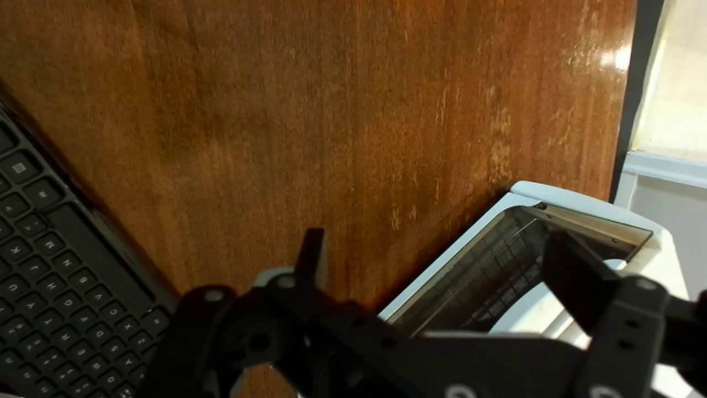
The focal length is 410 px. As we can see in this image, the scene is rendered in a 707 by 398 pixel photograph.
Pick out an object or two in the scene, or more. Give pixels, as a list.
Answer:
- wire rack [492, 262]

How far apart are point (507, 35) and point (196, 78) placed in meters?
0.344

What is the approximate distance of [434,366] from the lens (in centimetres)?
7.5

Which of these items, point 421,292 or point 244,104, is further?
point 421,292

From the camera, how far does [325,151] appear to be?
0.413 metres

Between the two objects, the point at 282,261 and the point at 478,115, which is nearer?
the point at 282,261

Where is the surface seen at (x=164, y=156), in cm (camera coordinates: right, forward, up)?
(-16.7, 35.4, 3.9)

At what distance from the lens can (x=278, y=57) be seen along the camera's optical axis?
371 millimetres

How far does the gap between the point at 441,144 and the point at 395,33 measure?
0.133 m

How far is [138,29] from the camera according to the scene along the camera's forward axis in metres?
0.322

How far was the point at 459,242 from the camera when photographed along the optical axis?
480 mm

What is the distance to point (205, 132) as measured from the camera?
0.363 metres

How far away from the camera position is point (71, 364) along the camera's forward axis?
346mm

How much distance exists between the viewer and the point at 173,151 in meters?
0.356

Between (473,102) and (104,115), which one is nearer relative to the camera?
(104,115)

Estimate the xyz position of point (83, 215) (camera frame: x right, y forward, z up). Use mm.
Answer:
(-220, 327, -12)

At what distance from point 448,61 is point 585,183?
308mm

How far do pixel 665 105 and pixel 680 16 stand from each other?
412 mm
